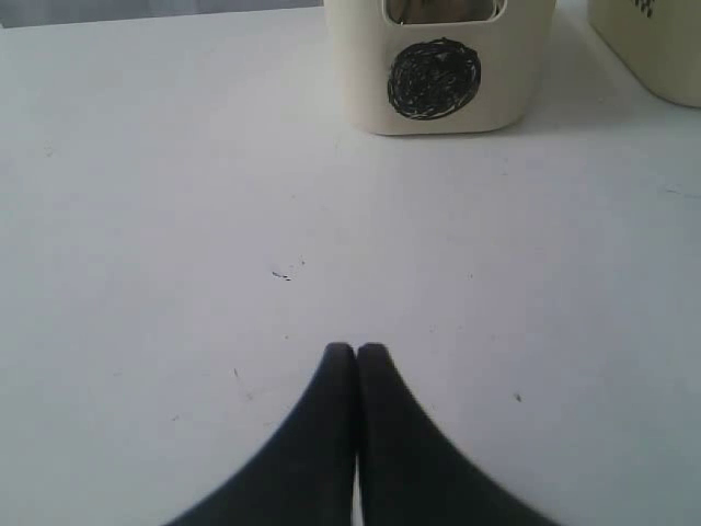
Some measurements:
Which is at a greater distance from the camera, pixel (167, 443) or pixel (160, 55)? Answer in a sentence.

Pixel (160, 55) is farther.

Say how far pixel (573, 145) is from pixel (167, 443). In metres, please. Tell me briefly.

About 0.32 m, straight-line.

Looking at this photo, is pixel (234, 370) farther from the camera than pixel (597, 70)?

No.

What's the z-distance of pixel (176, 20) from the camera in metres? Tell me briefly.

Roughly 0.60 m from the viewpoint.

